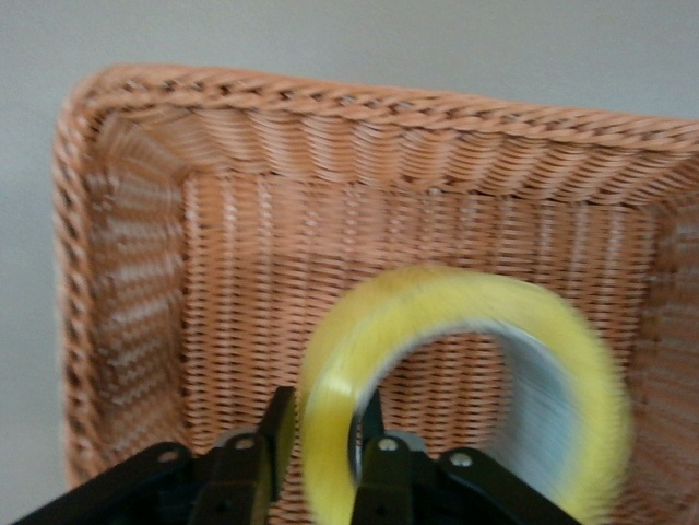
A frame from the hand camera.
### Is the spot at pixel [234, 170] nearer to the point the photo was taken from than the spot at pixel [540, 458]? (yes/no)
No

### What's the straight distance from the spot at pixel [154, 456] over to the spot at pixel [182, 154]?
15.5 cm

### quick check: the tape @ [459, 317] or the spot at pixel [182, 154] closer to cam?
The tape @ [459, 317]

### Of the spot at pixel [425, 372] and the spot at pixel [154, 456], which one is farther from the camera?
The spot at pixel [425, 372]

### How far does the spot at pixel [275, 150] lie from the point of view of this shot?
21.6 cm

